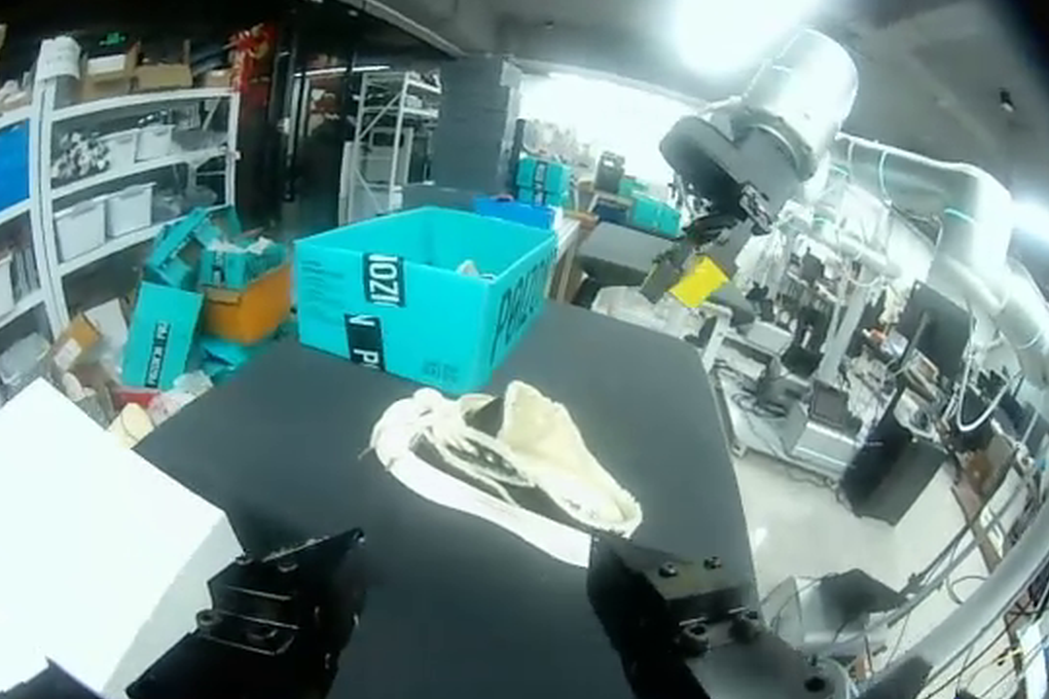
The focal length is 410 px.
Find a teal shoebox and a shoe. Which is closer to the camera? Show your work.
Teal shoebox: pixel (386, 300), depth ~ 49.0 cm
Shoe: pixel (506, 458), depth ~ 29.8 cm
Compare the depths: 29.8 < 49.0
Closer to the camera: shoe
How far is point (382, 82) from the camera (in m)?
2.87
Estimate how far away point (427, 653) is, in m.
0.25
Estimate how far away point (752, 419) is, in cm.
177.8
